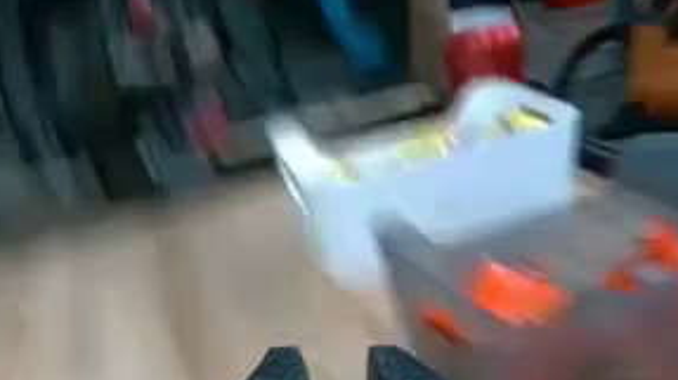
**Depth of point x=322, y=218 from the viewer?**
501 mm.

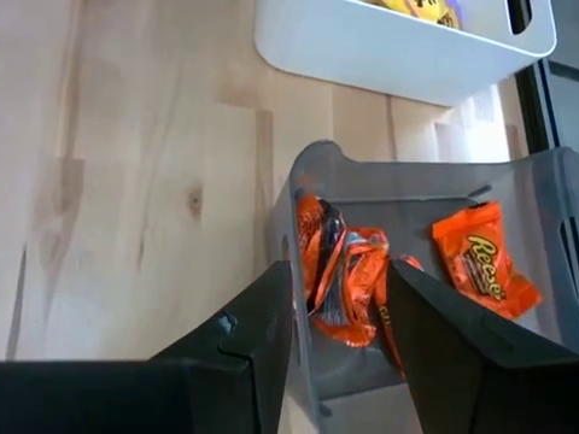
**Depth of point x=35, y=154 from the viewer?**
220 mm.

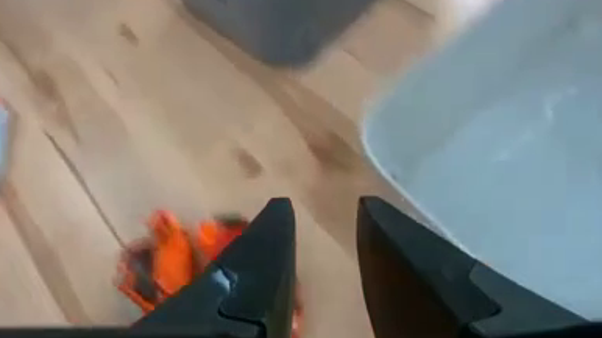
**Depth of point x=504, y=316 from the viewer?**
62 mm.

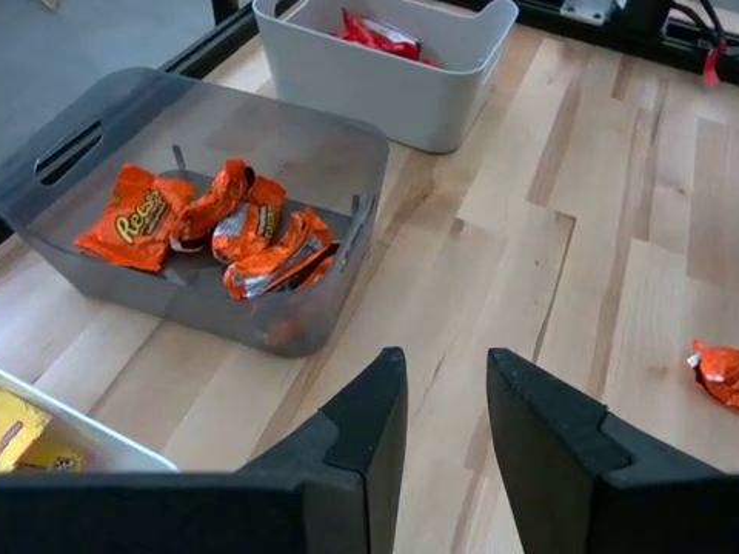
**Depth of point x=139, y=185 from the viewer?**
356 mm.

